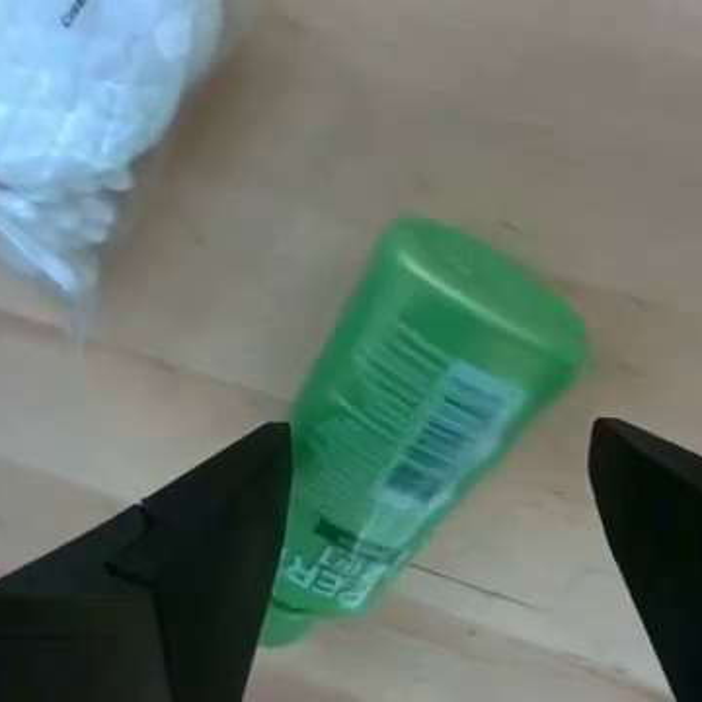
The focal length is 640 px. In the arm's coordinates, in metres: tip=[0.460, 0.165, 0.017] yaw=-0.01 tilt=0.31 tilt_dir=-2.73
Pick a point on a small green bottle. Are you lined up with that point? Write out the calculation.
Small green bottle: pixel (457, 348)
Going straight down, the gripper lands at: (456, 456)
Offset right in the image ≈ 0.001 m
Offset up in the image ≈ 0.025 m
Image right, in the arm's axes = (cos(yaw), sin(yaw)) = (cos(-0.01), sin(-0.01)) = (1.000, -0.010)
Image up, in the arm's axes = (-sin(yaw), cos(yaw)) = (0.010, 1.000)
Move = offset right × image right + offset up × image up = 0.001 × (1.000, -0.010) + 0.025 × (0.010, 1.000) = (0.001, 0.025) m
Goal = tip + move = (0.460, 0.165) + (0.001, 0.025) = (0.461, 0.190) m
Distance to move = √(0.001² + 0.025²) = 0.025 m
Lined up (within 0.02 m)? 0.025 ≥ 0.02, so no
